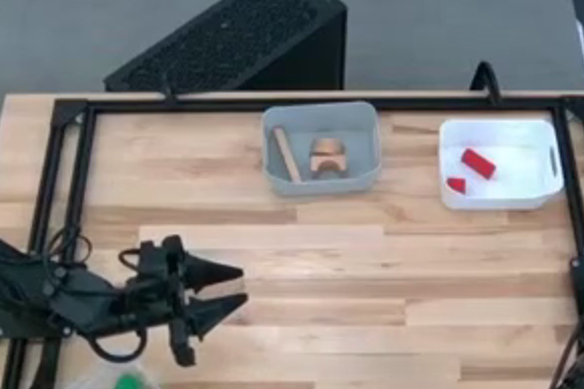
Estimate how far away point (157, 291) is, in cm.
76.9
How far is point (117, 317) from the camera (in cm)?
78.2
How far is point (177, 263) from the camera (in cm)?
85.9
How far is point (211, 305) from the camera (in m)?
0.786
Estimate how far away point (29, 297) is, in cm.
77.3
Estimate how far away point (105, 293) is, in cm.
72.9
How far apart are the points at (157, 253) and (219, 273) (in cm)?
10.0
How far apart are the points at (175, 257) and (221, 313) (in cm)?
11.7
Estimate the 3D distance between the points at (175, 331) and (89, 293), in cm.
10.6
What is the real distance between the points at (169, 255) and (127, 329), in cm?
10.8
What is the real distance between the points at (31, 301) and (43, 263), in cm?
4.7
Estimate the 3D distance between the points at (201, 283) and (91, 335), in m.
0.150
